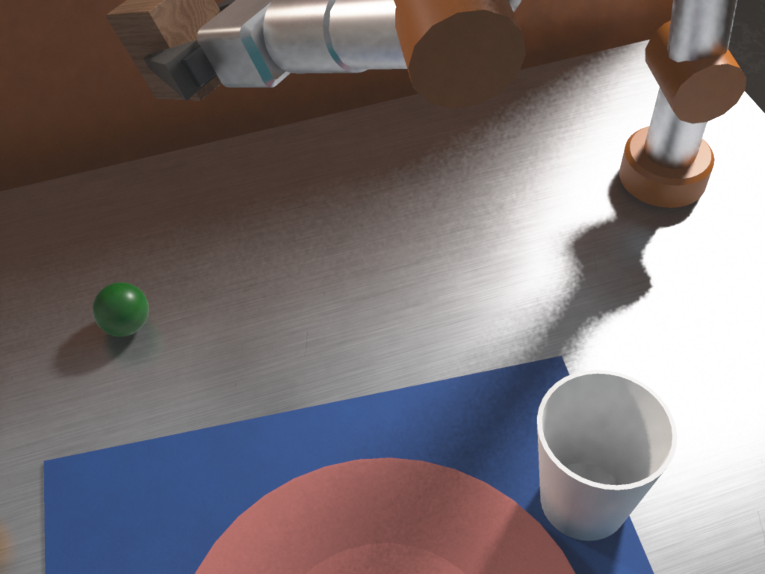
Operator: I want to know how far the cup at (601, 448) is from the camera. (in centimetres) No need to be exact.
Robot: 68
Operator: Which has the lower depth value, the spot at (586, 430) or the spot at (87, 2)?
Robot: spot at (586, 430)
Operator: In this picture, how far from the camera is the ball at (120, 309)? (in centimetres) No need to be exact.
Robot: 75
